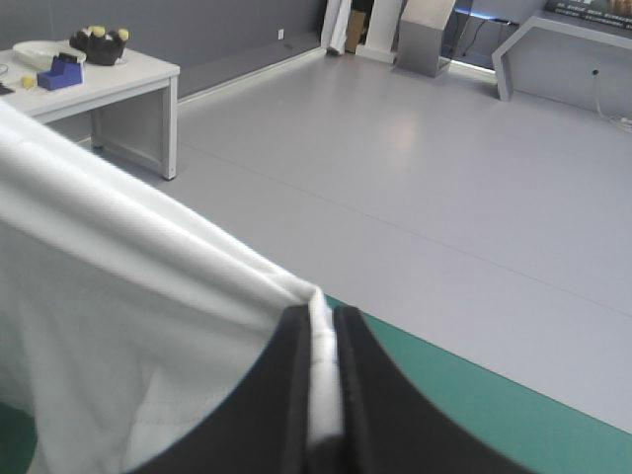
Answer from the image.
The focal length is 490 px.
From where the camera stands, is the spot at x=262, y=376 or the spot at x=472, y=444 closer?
The spot at x=472, y=444, by the look of it.

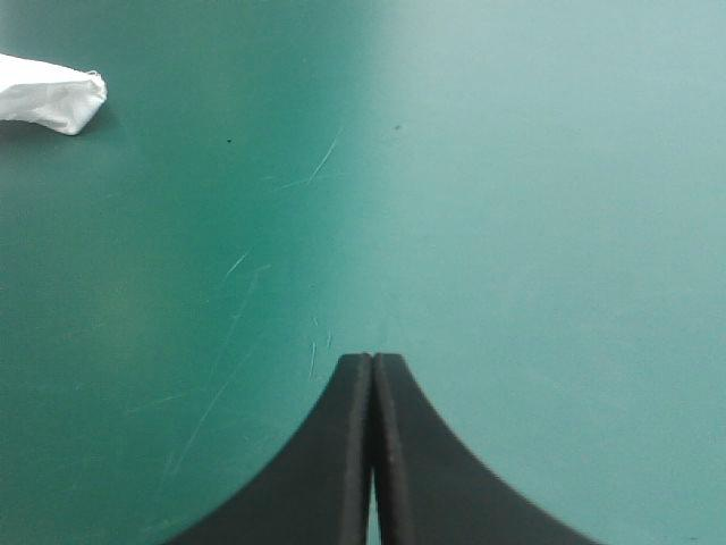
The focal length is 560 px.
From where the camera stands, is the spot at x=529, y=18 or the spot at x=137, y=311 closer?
The spot at x=137, y=311, by the look of it.

